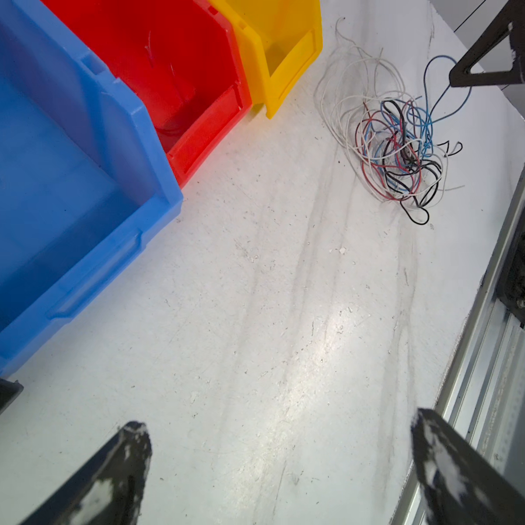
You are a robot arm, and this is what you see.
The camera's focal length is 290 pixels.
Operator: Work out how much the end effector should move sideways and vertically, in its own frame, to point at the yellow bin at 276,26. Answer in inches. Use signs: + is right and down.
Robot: 0.6, -6.3
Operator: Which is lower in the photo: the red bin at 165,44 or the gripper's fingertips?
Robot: the gripper's fingertips
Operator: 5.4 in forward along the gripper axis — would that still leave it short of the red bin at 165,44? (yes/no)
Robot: yes
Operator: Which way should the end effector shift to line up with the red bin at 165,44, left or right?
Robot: left
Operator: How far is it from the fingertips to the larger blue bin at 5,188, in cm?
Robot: 25.5
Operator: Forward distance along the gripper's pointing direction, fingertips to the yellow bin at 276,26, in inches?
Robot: 13.3
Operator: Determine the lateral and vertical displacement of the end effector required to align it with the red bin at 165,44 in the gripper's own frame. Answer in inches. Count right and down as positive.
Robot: -3.6, -5.3
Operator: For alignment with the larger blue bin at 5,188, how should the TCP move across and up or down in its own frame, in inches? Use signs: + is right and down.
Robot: -7.7, -1.4
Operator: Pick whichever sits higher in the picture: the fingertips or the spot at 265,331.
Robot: the spot at 265,331
